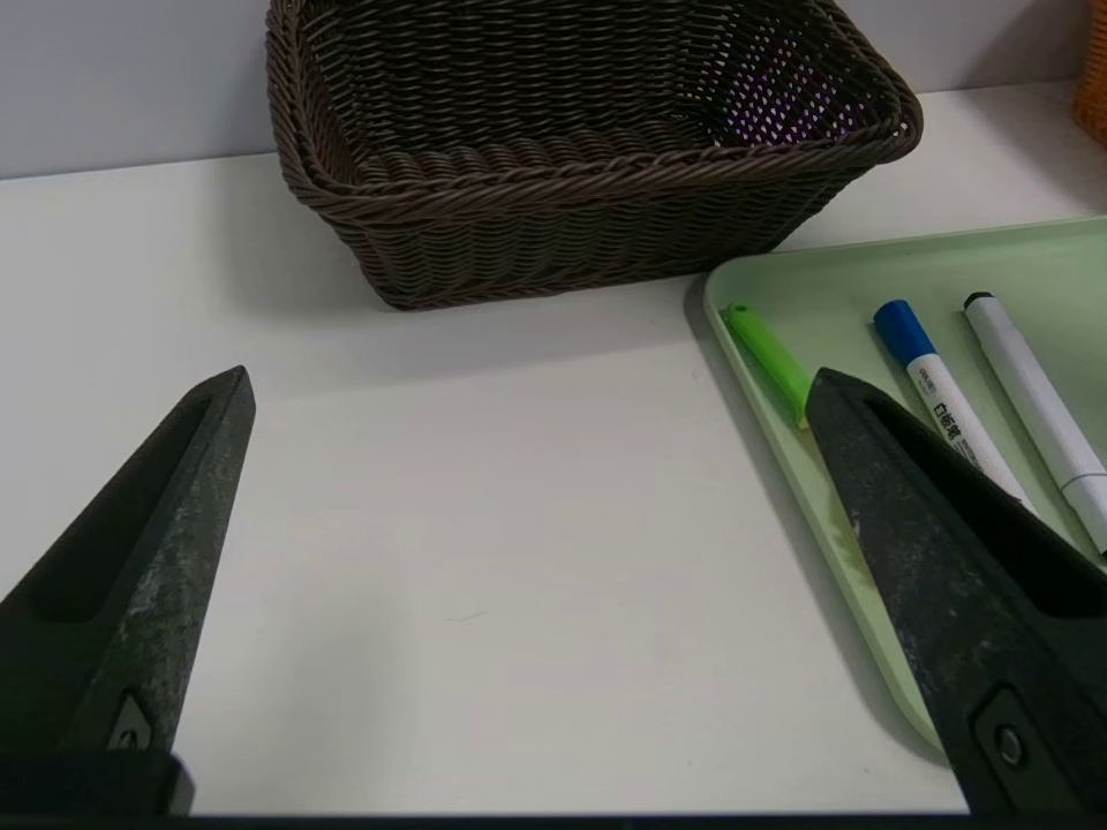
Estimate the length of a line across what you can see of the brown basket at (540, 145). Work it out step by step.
Physical span ≈ 27.3 cm
Opposite edges: (280, 154), (903, 154)
Span in the image = 903 − 280 = 623 px
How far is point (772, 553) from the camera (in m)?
0.315
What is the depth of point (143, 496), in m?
0.089
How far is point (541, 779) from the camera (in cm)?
26.7
